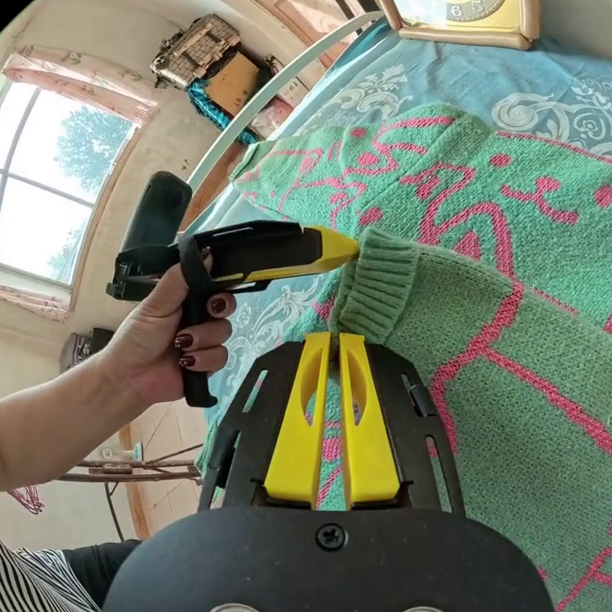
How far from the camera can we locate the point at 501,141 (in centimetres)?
17.8

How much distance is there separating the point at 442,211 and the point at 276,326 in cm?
24.0

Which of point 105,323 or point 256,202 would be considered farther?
point 105,323

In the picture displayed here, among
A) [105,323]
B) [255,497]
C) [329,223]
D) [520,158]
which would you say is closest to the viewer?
[255,497]

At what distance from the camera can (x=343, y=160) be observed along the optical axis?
1.041 ft

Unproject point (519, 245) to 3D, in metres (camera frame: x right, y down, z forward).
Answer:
(0.169, -0.056, 0.156)

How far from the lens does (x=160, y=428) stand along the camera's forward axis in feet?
6.529

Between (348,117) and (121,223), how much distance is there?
3.062 metres

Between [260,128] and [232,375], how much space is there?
192.2 centimetres

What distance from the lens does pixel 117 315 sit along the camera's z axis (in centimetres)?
308.9

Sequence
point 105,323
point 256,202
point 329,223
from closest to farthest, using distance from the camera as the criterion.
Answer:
point 329,223
point 256,202
point 105,323

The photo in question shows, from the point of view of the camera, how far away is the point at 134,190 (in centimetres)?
230.2

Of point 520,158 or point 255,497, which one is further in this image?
point 520,158

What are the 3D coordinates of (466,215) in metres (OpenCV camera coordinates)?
(0.138, -0.084, 0.189)

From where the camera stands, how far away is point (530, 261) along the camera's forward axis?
0.490ft

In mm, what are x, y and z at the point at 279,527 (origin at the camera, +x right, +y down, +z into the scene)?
(-7, 46, 40)

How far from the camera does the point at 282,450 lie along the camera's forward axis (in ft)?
0.212

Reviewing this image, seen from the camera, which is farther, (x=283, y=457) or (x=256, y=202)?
(x=256, y=202)

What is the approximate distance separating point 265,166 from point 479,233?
45.9 cm

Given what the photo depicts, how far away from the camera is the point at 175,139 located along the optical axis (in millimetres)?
2146

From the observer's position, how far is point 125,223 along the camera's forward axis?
245.8 centimetres

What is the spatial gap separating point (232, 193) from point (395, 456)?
0.653 metres

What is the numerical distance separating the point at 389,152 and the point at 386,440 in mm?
313
